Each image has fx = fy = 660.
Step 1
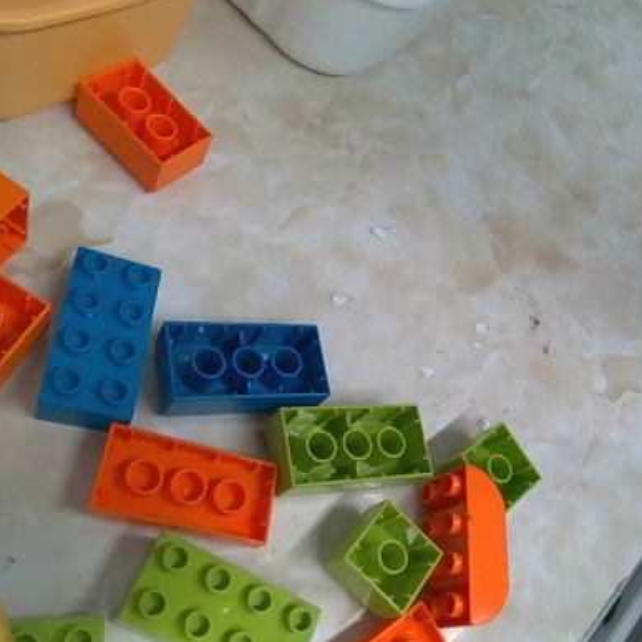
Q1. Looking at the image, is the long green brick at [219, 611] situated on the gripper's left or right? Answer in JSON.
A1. {"estimate": "left"}

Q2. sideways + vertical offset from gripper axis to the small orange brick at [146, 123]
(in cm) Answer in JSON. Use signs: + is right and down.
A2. {"right_cm": -8.0, "down_cm": -5.6}

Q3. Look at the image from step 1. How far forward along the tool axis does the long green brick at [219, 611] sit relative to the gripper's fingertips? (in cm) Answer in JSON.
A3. {"estimate_cm": 9.5}

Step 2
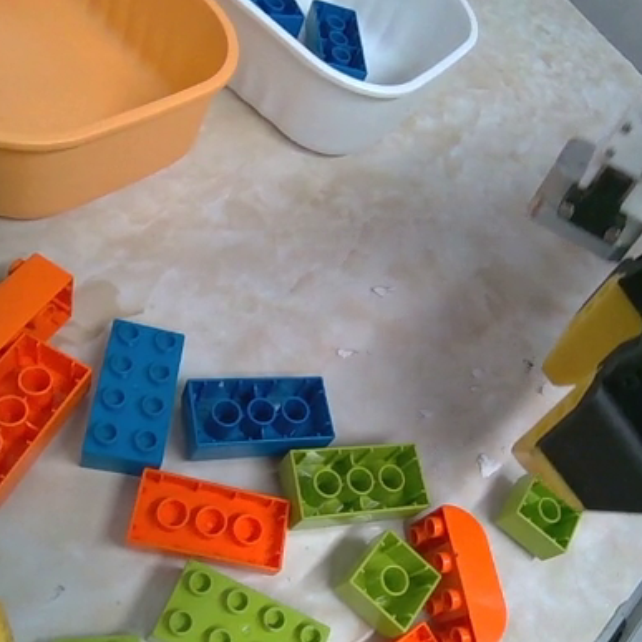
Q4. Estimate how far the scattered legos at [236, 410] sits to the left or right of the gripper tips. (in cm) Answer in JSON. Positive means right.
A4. {"right_cm": -4.4}

